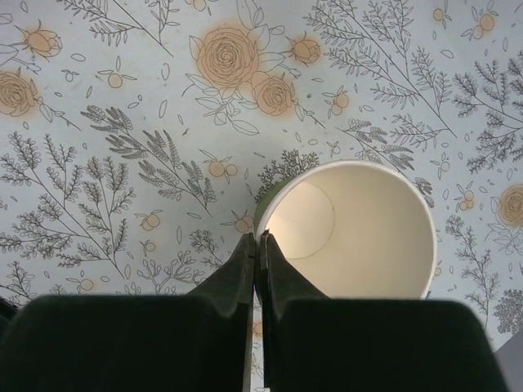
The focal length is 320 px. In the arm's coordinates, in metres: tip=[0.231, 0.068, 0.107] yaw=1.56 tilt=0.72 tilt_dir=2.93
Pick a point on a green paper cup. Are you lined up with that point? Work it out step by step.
Green paper cup: at (349, 222)
Going straight down, the gripper lands at: (238, 203)
Error right in the image ≈ 0.067 m
Error up in the image ≈ -0.005 m
Image right, in the arm's axes = (cos(yaw), sin(yaw)) = (cos(1.56), sin(1.56)) = (0.011, 1.000)
Image up, in the arm's axes = (-sin(yaw), cos(yaw)) = (-1.000, 0.011)
Move = error right · image right + error up · image up = 0.067 · (0.011, 1.000) + (-0.005) · (-1.000, 0.011) = (0.006, 0.067) m
Goal = tip + move = (0.231, 0.068) + (0.006, 0.067) = (0.237, 0.135) m
Length of the move = √(0.006² + 0.067²) = 0.067 m
Lined up (within 0.02 m)? 0.067 ≥ 0.02, so no
